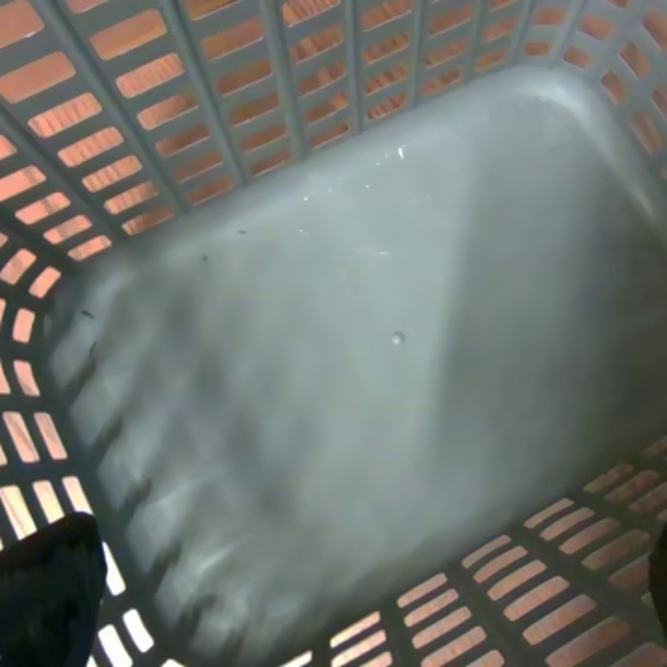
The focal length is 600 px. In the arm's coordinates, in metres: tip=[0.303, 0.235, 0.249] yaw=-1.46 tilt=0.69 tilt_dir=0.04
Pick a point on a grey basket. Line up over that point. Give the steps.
Grey basket: pixel (390, 334)
Spot straight below the gripper: (345, 498)
Gap right in the image ≈ 0.020 m
Gap up in the image ≈ 0.080 m
Image right, in the arm's axes = (cos(yaw), sin(yaw)) = (cos(-1.46), sin(-1.46)) = (0.111, -0.994)
Image up, in the arm's axes = (-sin(yaw), cos(yaw)) = (0.994, 0.111)
Move = gap right × image right + gap up × image up = 0.020 × (0.111, -0.994) + 0.080 × (0.994, 0.111) = (0.082, -0.011) m
Goal = tip + move = (0.303, 0.235) + (0.082, -0.011) = (0.385, 0.224) m
Distance to move = √(0.082² + (-0.011)²) = 0.083 m
Lined up before moving (within 0.02 m)? 0.083 ≥ 0.02, so no
